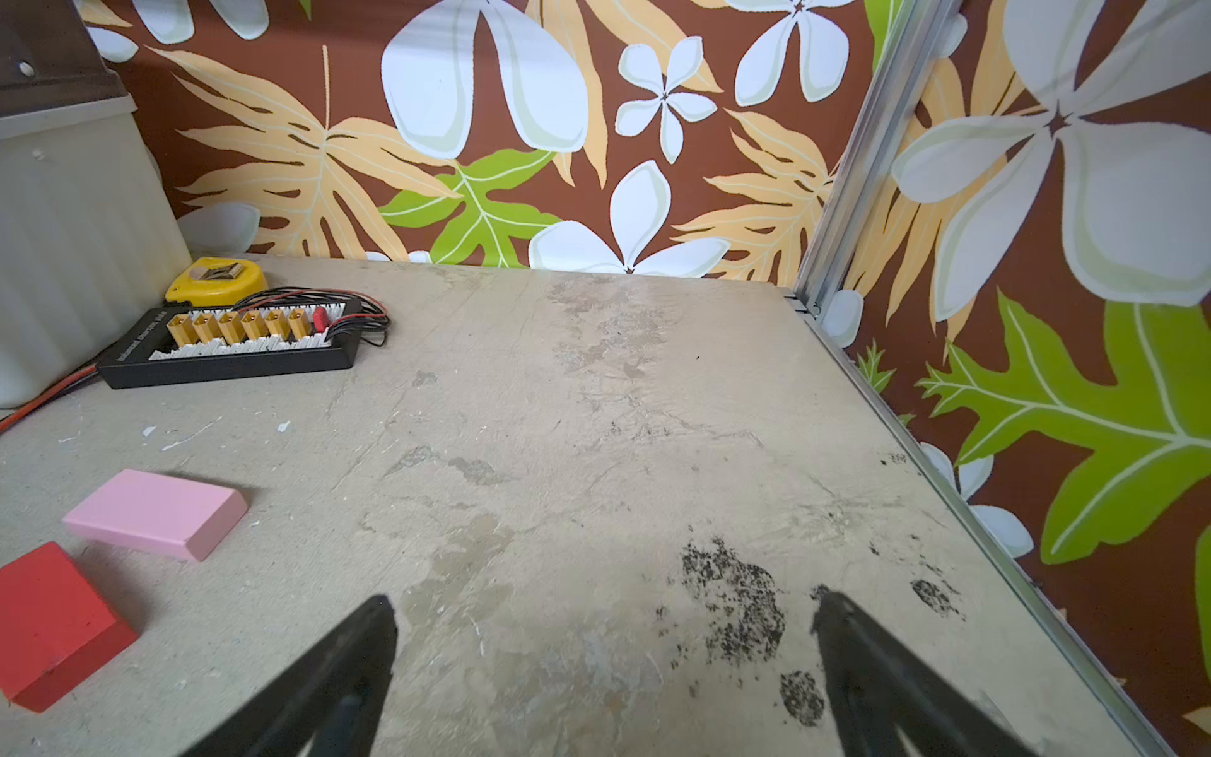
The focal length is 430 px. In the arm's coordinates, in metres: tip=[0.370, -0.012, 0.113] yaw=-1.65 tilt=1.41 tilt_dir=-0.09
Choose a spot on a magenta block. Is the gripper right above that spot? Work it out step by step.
Magenta block: pixel (157, 513)
Spot straight below the gripper: below the image
Error right in the image ~ -0.197 m
Error up in the image ~ 0.078 m
Image right, in the arm's axes = (cos(yaw), sin(yaw)) = (cos(-1.65), sin(-1.65)) = (-0.079, -0.997)
Image up, in the arm's axes = (-sin(yaw), cos(yaw)) = (0.997, -0.079)
Move = error right * image right + error up * image up = -0.197 * (-0.079, -0.997) + 0.078 * (0.997, -0.079) = (0.093, 0.190) m
Target = tip + move = (0.370, -0.012) + (0.093, 0.190) = (0.463, 0.178) m
Length of the move = sqrt(0.093**2 + 0.190**2) = 0.212 m
Lined up (within 0.02 m)? 0.212 >= 0.02, so no
